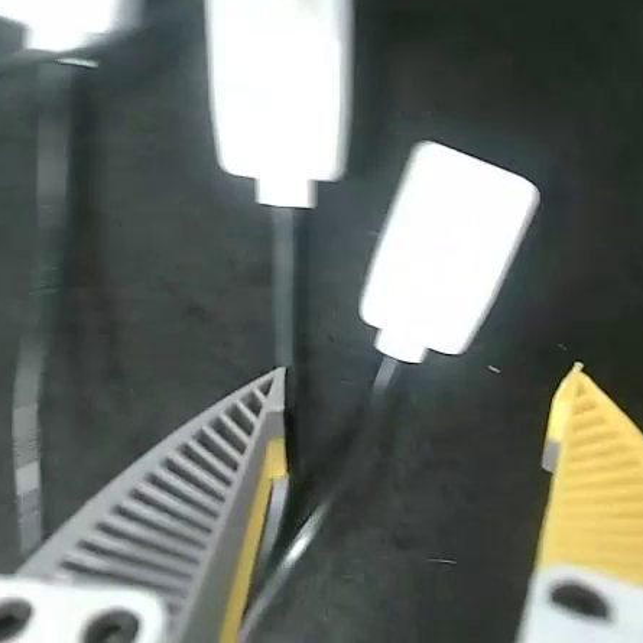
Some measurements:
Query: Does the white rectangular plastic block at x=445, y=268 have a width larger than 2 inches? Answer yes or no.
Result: no
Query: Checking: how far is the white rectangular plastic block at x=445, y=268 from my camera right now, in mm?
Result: approx. 165 millimetres
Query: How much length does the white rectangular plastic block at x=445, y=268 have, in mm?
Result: approx. 56 millimetres
